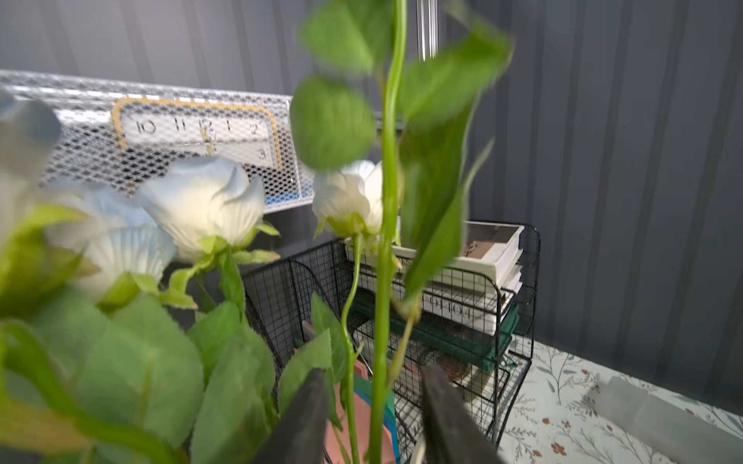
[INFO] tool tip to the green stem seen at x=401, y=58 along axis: 3.5 cm
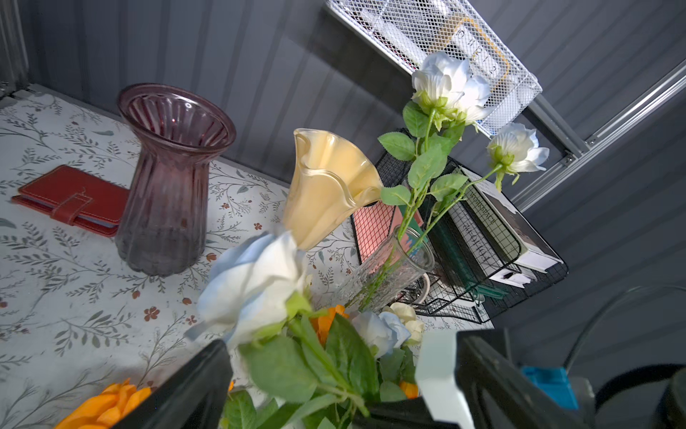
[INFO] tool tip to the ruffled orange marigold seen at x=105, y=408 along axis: 4.9 cm
